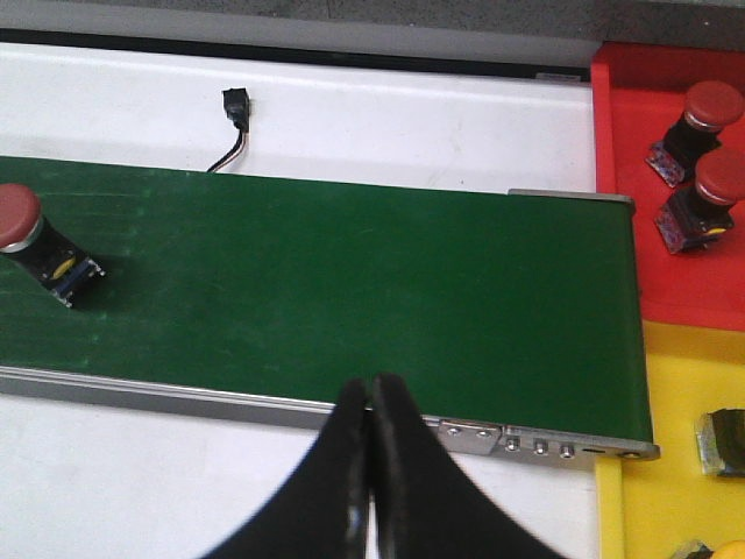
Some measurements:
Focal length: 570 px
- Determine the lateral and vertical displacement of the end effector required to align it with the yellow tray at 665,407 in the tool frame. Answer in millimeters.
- right 184 mm and down 142 mm
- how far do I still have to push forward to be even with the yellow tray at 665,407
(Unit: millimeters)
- ~216 mm
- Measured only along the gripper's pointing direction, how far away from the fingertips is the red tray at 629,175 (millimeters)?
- ~352 mm
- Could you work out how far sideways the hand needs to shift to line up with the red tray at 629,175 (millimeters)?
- right 198 mm
